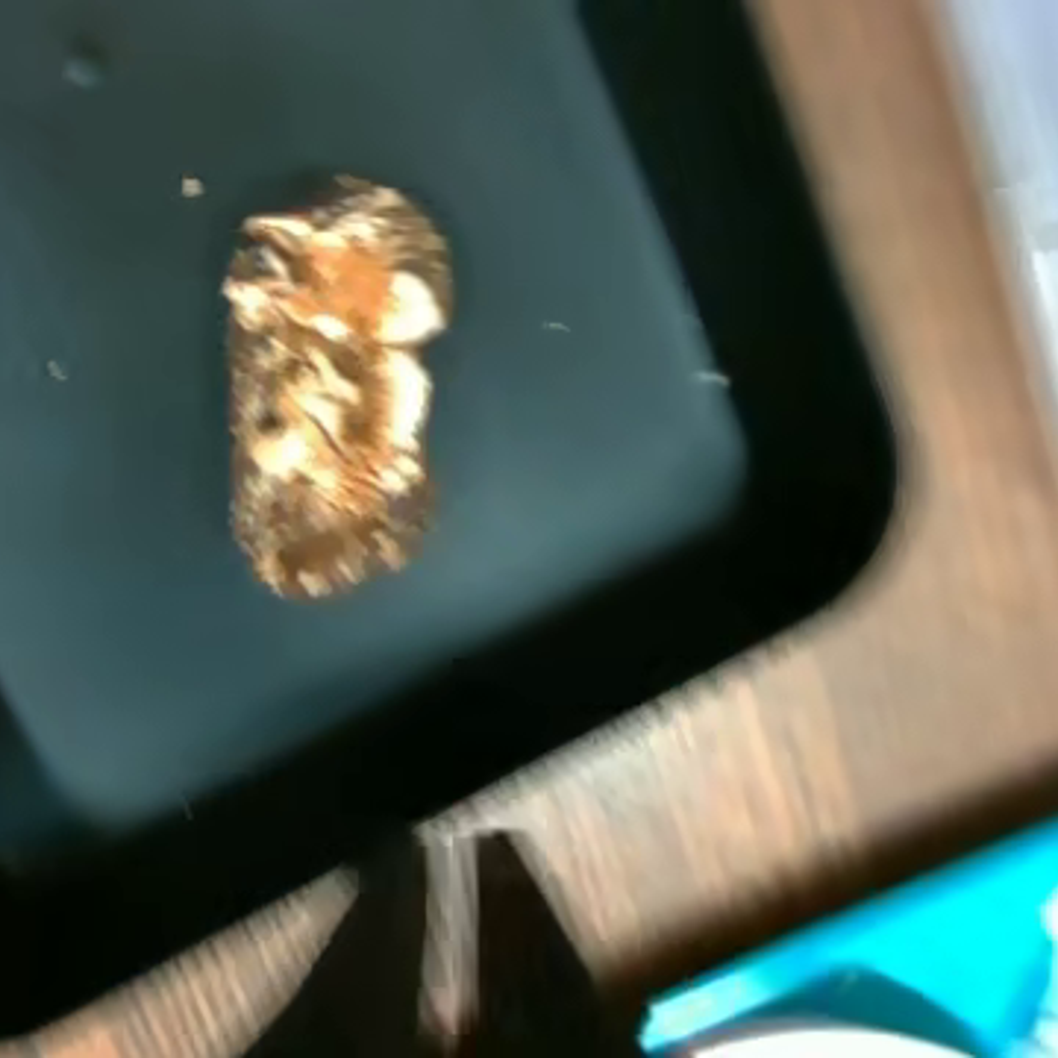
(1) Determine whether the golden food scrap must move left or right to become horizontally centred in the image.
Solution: right
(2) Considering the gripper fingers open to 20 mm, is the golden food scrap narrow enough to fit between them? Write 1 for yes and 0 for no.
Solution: 0
